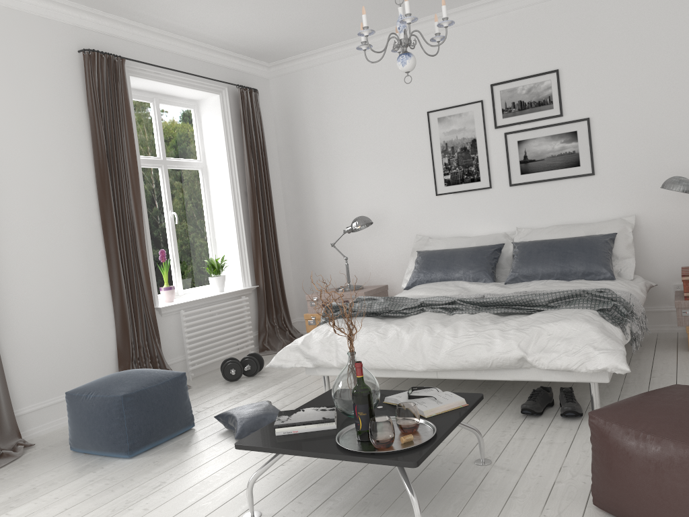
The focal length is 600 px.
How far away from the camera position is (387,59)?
590 centimetres

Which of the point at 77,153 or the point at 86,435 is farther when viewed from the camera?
the point at 77,153

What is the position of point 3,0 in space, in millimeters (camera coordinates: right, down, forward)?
(-2289, -1730, 3999)

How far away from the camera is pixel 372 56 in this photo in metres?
5.97

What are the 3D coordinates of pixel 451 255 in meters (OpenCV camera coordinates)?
(0.93, -0.03, 5.21)

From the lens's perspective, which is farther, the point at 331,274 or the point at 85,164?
the point at 331,274

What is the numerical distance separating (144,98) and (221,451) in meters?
3.53

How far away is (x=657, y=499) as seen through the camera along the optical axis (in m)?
1.90

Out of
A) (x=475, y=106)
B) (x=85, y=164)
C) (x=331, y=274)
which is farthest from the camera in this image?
(x=331, y=274)

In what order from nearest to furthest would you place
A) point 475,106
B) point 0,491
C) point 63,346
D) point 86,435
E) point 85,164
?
point 0,491 < point 86,435 < point 63,346 < point 85,164 < point 475,106

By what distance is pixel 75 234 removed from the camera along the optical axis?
436cm

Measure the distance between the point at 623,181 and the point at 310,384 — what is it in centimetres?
307

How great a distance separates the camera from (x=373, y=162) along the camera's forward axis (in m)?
6.08

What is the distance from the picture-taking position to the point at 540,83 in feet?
17.1

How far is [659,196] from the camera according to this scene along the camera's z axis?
191 inches

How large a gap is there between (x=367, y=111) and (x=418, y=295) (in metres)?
2.24

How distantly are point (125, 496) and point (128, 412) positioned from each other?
1.97 ft

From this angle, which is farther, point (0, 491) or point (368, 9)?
point (368, 9)

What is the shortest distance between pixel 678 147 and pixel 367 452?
3.99 metres

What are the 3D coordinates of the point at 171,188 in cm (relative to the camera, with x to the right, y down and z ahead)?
(-166, -67, 570)

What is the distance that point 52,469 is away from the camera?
10.9 feet

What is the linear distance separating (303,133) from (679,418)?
5.12 m

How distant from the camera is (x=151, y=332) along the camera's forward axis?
4.76 metres
